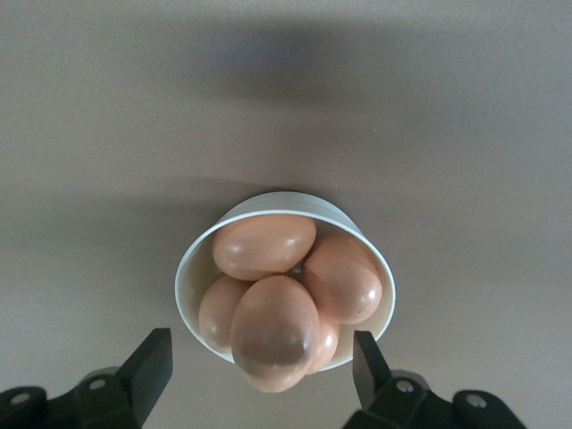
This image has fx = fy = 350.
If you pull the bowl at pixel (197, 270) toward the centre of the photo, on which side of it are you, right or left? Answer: Right.
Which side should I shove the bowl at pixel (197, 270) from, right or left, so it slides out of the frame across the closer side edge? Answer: Right.
